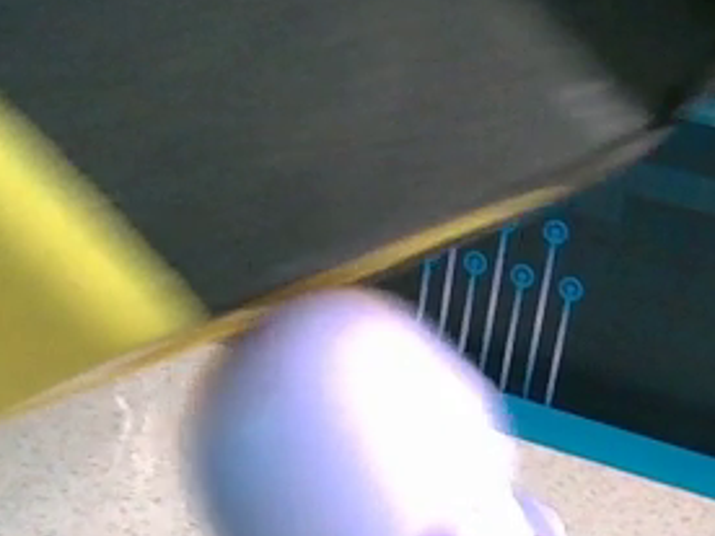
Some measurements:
Operator: Please determine how far apart point (257, 24) and point (73, 356) are. Use cm.
Robot: 2.5 centimetres
Operator: Point (550, 167) is how far from the camera? Use cm.
Robot: 6.7 centimetres
Operator: Quick one: depth of point (586, 68)? Use cm.
Robot: 6.9 centimetres
Operator: How far is point (73, 356) from where the picture was taken? Use cm.
Robot: 6.8 centimetres
